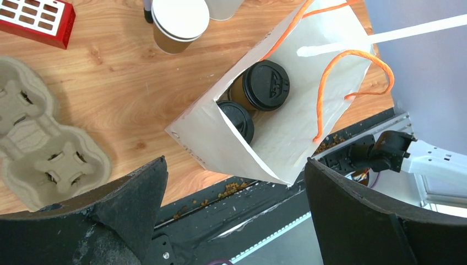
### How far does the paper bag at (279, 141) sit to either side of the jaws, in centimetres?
Something like 5.6 centimetres right.

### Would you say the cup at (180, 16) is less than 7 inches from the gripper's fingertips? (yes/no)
no

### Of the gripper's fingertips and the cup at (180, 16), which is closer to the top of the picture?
The cup at (180, 16) is nearer the top of the picture than the gripper's fingertips.

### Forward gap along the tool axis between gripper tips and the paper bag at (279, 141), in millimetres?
112 millimetres ahead.

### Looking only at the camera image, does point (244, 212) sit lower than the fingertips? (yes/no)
Yes.

